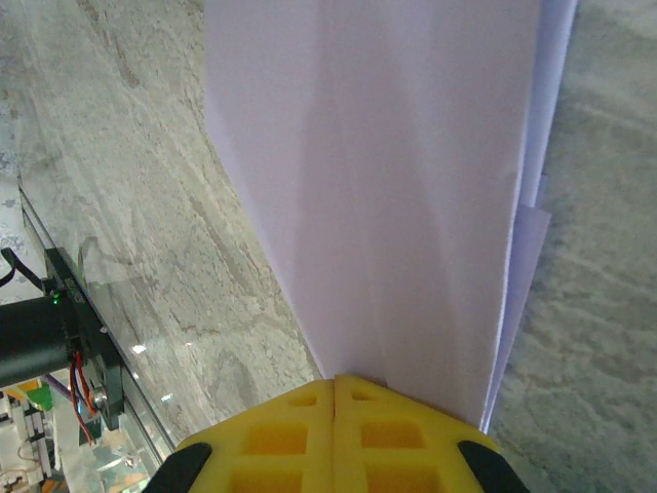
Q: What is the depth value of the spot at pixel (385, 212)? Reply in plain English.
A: Relative to the camera, the spot at pixel (385, 212) sits at a depth of 7.3 centimetres.
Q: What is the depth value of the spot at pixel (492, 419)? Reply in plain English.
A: Relative to the camera, the spot at pixel (492, 419) sits at a depth of 6.9 centimetres.
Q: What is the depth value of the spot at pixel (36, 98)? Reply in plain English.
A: Relative to the camera, the spot at pixel (36, 98) sits at a depth of 33.6 centimetres.
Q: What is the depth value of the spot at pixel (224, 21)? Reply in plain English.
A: Relative to the camera, the spot at pixel (224, 21) sits at a depth of 10.0 centimetres.
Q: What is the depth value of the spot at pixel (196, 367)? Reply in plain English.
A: Relative to the camera, the spot at pixel (196, 367) sits at a depth of 16.6 centimetres.
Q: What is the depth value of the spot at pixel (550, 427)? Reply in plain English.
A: Relative to the camera, the spot at pixel (550, 427) sits at a depth of 6.1 centimetres.
